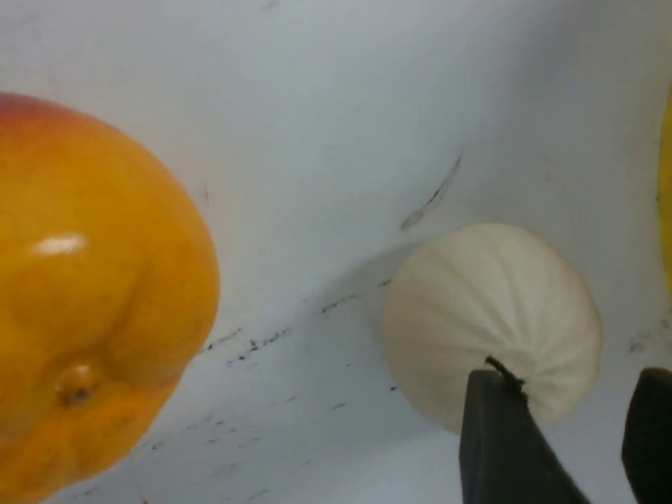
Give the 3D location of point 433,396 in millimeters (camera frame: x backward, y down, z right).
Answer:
(-144, 33, 22)

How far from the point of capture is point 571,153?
0.567ft

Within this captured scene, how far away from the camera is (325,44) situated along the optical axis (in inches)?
6.68

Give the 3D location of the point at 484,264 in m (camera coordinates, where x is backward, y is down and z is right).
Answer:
(-0.142, 0.003, 0.033)

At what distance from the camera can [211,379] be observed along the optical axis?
17.3 cm

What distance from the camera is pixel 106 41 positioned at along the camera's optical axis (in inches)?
6.60

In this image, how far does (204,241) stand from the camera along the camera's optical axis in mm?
137

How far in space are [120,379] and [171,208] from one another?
0.114 feet

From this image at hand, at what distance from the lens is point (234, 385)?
0.173 metres

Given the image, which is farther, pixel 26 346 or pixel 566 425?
pixel 566 425

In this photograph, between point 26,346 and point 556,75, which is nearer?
point 26,346

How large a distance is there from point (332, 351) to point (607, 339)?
0.248 feet

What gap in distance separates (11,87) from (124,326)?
0.292 feet

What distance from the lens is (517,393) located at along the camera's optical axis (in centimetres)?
10.5

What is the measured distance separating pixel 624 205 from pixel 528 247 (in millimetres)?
45

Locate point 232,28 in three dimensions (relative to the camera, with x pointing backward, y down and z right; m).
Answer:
(-0.169, -0.059, -0.027)

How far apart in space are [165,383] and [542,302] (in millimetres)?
82

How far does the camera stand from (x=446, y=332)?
0.459ft

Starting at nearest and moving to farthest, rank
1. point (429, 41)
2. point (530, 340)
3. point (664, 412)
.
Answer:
point (664, 412) → point (530, 340) → point (429, 41)

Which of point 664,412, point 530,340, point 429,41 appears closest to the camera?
point 664,412

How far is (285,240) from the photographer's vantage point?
172mm

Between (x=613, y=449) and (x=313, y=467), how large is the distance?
0.085m

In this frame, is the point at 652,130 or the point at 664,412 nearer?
the point at 664,412
